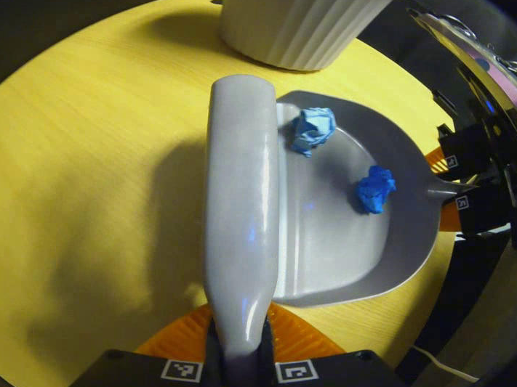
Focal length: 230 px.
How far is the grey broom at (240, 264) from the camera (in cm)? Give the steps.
Physical span ≈ 3.1 cm
Edge pixels: (203, 264), (276, 265)
Span in pixels = sqrt((276 - 203)^2 + (265 - 264)^2) = 73 px
Depth = focal length * physical span / span in pixels = 230 * 3.1 / 73 = 9.8 cm
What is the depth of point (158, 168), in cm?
19.1
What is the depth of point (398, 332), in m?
0.185
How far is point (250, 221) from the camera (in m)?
0.097
